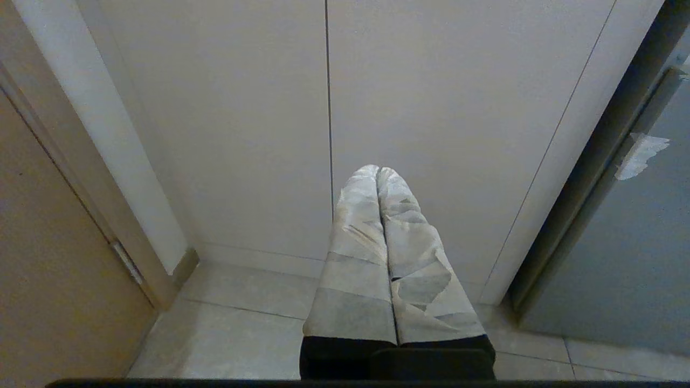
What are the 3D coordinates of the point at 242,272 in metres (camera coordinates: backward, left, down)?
(-1.376, 0.399, 0.290)

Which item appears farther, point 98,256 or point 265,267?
point 265,267

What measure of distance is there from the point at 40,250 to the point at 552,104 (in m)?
1.208

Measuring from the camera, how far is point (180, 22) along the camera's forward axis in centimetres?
80.0

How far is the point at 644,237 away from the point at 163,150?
52.76 inches

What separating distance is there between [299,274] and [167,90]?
0.786 metres

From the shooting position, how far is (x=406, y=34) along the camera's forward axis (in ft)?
2.394

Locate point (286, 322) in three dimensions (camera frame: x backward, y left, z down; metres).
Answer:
(-1.207, 0.199, 0.427)

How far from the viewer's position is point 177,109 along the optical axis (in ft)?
3.160

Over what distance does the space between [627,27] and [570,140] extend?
0.253 m

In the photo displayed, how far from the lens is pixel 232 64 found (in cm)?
84.7

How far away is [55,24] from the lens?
0.779 metres

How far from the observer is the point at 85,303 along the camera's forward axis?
0.938 meters

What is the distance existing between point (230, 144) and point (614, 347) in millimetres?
1414

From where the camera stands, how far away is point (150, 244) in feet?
3.813

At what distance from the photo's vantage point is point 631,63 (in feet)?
2.415

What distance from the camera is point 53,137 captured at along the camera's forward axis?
800 mm

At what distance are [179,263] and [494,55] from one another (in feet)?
4.062

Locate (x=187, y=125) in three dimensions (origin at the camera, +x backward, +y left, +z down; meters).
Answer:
(-0.994, 0.444, -0.206)

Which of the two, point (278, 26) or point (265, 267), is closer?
point (278, 26)

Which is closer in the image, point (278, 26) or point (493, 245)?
point (278, 26)
